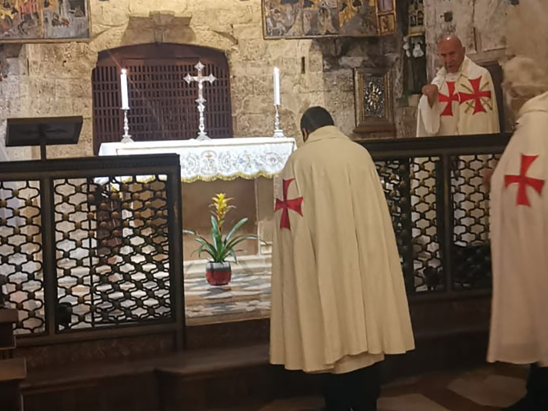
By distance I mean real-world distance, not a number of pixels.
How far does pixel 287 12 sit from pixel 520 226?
20.9 ft

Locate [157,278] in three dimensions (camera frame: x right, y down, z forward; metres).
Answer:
(-0.68, 0.43, 4.88)

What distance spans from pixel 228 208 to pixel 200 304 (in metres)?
1.37

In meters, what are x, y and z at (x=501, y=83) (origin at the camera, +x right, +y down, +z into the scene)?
(1.97, -1.06, 7.08)

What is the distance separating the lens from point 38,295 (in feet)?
20.2

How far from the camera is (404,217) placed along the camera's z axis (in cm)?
526

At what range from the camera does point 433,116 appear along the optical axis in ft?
21.5

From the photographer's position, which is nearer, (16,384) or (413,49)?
(16,384)

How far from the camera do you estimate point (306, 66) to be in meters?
10.3

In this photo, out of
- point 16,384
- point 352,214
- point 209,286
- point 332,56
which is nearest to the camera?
point 16,384

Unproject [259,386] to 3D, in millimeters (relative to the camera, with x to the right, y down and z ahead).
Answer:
(-84, 1022, 4657)

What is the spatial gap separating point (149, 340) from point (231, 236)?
6.70 feet

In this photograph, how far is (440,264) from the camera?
17.8ft

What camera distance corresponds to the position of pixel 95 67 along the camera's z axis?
33.1 ft

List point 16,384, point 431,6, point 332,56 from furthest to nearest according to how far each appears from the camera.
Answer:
point 332,56 > point 431,6 > point 16,384

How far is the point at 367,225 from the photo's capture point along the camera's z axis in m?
4.04

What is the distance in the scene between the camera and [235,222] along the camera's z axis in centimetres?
823

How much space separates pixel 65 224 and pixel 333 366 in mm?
6092

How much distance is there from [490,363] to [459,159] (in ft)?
4.64

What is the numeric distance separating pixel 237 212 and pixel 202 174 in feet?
2.04

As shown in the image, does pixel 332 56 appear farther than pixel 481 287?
Yes

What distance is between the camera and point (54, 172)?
4.70 meters

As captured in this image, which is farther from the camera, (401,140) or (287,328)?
(401,140)
